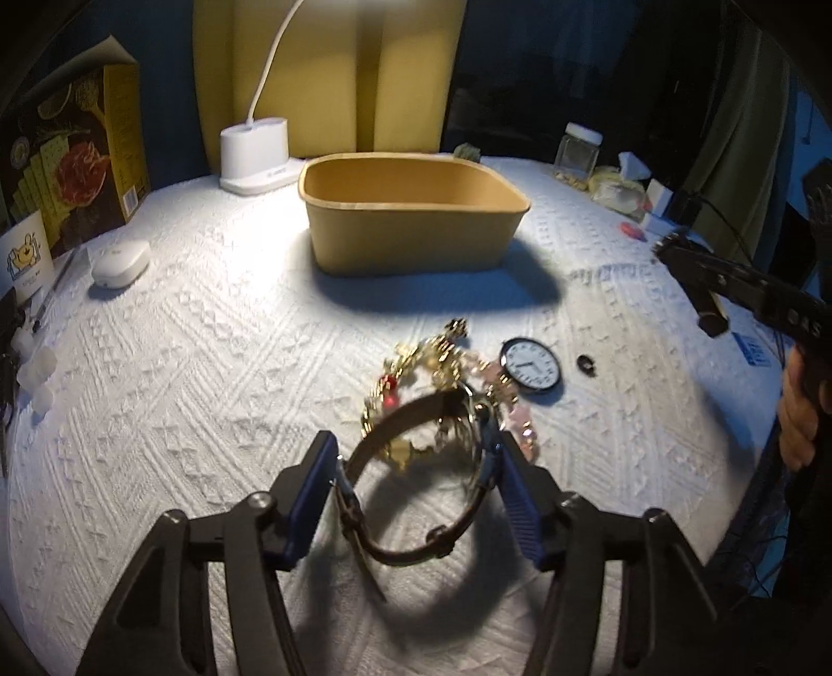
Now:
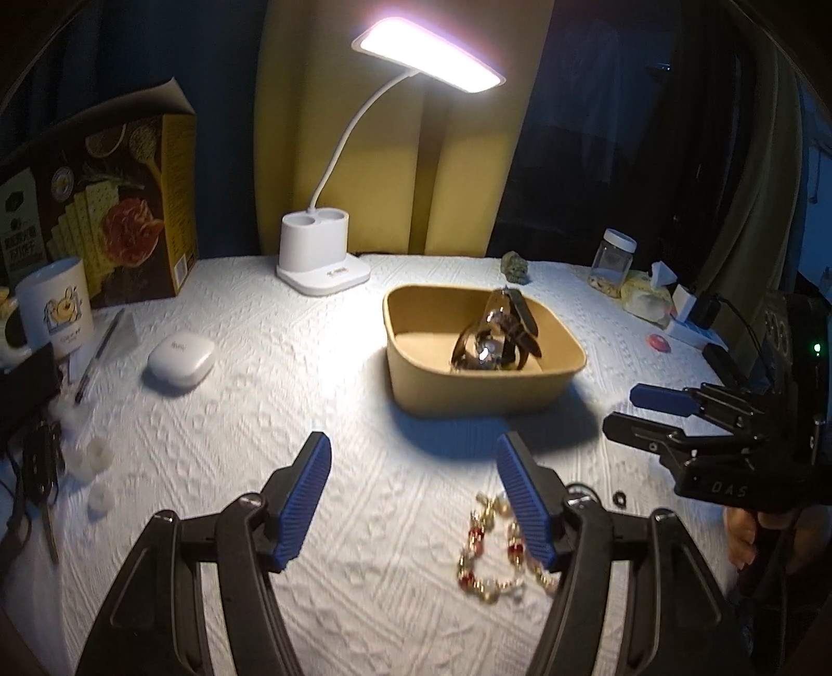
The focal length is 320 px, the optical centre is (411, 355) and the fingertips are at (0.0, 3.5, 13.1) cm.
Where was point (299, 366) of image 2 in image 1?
[225, 249]
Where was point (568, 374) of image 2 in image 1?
[506, 215]
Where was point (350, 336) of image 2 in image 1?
[283, 219]
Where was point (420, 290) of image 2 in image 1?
[346, 162]
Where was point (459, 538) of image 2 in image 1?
[368, 391]
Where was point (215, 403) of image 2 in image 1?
[144, 293]
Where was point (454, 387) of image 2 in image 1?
[370, 228]
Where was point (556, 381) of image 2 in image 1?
[495, 228]
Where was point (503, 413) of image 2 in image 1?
[440, 269]
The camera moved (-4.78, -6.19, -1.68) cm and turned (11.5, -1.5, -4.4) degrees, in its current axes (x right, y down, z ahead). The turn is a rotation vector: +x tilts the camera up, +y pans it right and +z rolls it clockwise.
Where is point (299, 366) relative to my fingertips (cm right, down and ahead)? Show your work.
In image 1: (225, 249)
Lens distortion: too large to triangulate
Depth by eye ≈ 25.5 cm
Right of the camera ≈ -9.4 cm
Down from the camera ≈ 1.0 cm
Offset = (right, down, depth) − fingertips = (-9.4, 1.0, 25.5) − (0.0, 3.5, 13.1) = (-9.4, -2.5, 12.4) cm
Is that point where the fingertips would close? no
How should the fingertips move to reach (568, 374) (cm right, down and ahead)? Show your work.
In image 1: (506, 215)
Lens distortion: too large to triangulate
Depth by eye ≈ 22.0 cm
Right of the camera ≈ 11.8 cm
Down from the camera ≈ 1.4 cm
Offset = (right, down, depth) − fingertips = (11.8, 1.4, 22.0) − (0.0, 3.5, 13.1) = (11.8, -2.1, 8.9) cm
Is that point where the fingertips would close? no
